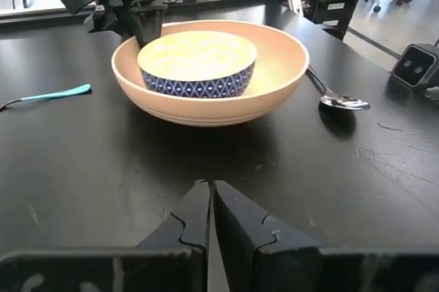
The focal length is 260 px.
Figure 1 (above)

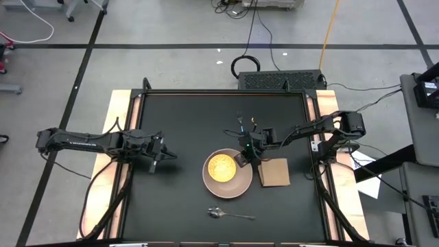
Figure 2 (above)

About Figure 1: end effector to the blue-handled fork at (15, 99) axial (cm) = 28.5
